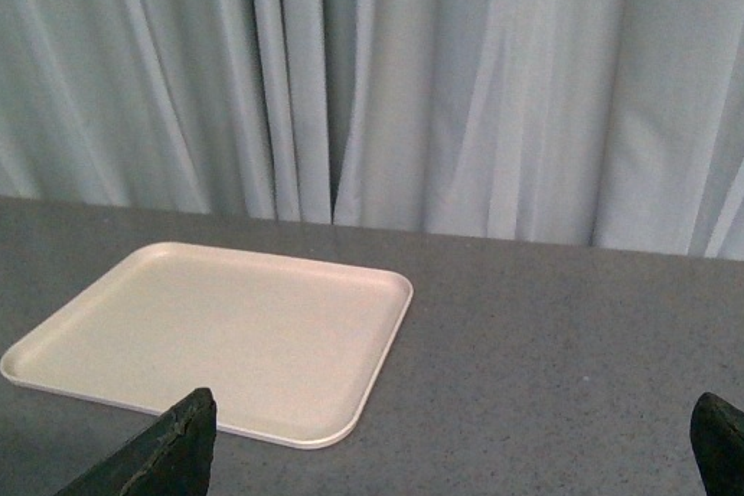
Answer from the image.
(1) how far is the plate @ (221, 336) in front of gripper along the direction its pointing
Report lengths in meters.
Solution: 0.343 meters.
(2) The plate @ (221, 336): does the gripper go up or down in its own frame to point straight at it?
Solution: Down.
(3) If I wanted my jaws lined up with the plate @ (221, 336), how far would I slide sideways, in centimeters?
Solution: 17.5 centimeters to the left.
